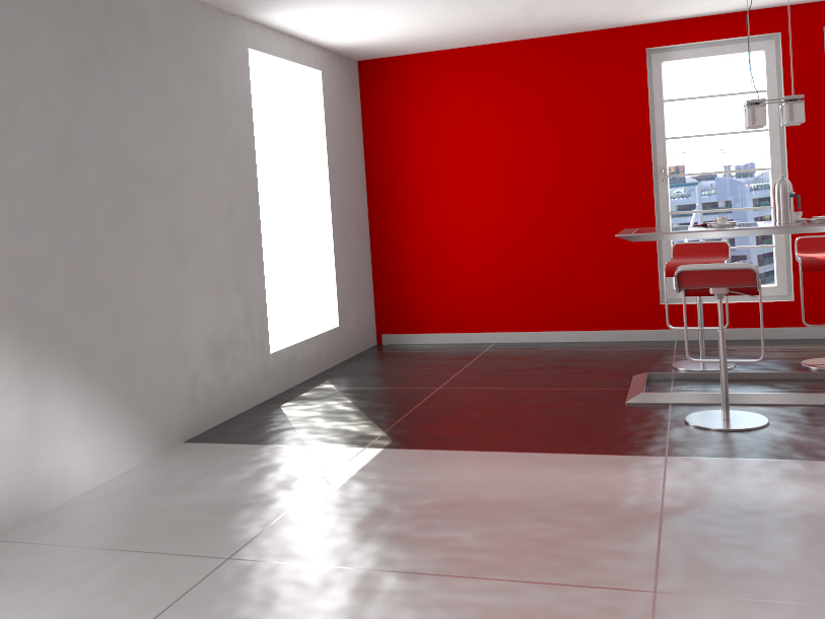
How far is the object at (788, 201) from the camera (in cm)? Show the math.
Opposite edges: (786, 176), (787, 225)
Physical span ≈ 28.5 cm
Apparent span = √((787 − 786)² + (225 − 176)²) = 49 px
Focal length ≈ 900 px
Depth = focal length × physical span / apparent span = 900 × 28.5 / 49 = 523.5 cm
